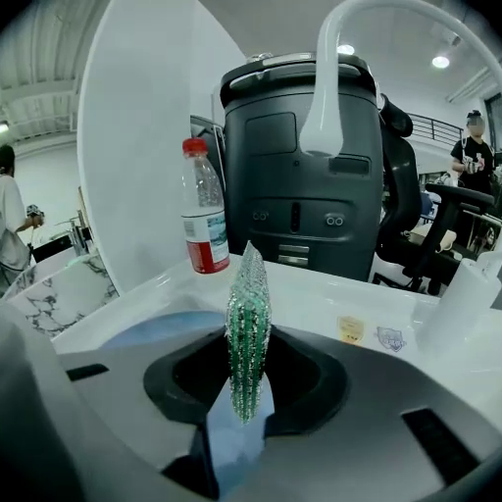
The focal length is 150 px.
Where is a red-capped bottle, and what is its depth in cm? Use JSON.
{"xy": [202, 210], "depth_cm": 18.6}
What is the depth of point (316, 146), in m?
0.335
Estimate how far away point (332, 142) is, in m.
0.316
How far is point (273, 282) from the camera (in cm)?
23.0
